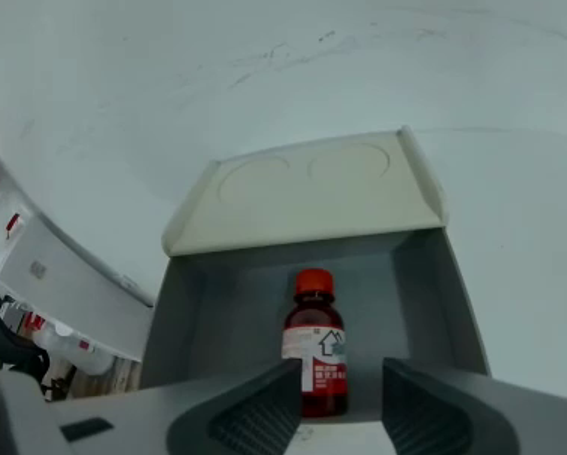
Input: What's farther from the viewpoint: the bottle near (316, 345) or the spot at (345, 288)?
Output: The spot at (345, 288)
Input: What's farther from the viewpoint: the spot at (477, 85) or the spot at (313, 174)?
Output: The spot at (477, 85)
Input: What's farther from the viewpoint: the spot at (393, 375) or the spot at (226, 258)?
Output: The spot at (226, 258)
